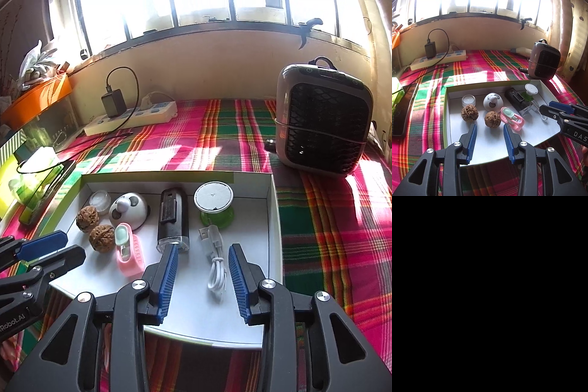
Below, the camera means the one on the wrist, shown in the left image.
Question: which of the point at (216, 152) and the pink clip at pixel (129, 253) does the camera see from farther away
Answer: the point at (216, 152)

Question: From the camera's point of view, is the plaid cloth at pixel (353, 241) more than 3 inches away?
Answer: yes

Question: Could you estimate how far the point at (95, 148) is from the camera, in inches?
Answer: approx. 14.2 inches

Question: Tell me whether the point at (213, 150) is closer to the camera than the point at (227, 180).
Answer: no

